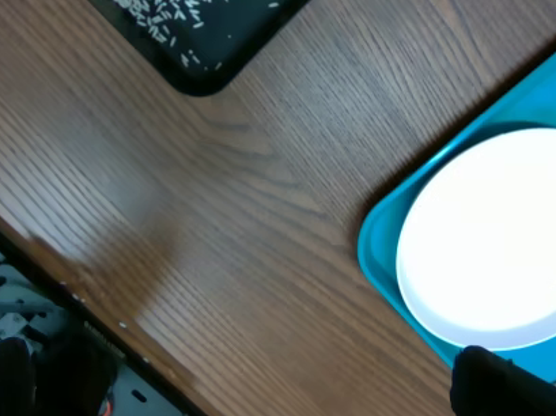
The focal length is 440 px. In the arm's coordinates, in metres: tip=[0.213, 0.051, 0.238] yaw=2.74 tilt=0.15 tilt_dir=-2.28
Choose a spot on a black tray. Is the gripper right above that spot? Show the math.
Black tray: at (241, 22)
Spot straight below the gripper: (229, 149)
Gap right in the picture: about 0.008 m
Gap up in the picture: about 0.088 m
Picture right, in the arm's axes = (cos(yaw), sin(yaw)) = (cos(2.74), sin(2.74)) = (-0.920, 0.391)
Picture up, in the arm's axes = (-sin(yaw), cos(yaw)) = (-0.391, -0.920)
Move = gap right * picture right + gap up * picture up = 0.008 * (-0.920, 0.391) + 0.088 * (-0.391, -0.920) = (-0.042, -0.078) m
Goal = tip + move = (0.213, 0.051) + (-0.042, -0.078) = (0.171, -0.027) m
Length of the move = sqrt((-0.042)^2 + (-0.078)^2) = 0.089 m
Lined up (within 0.02 m)? 0.089 >= 0.02, so no
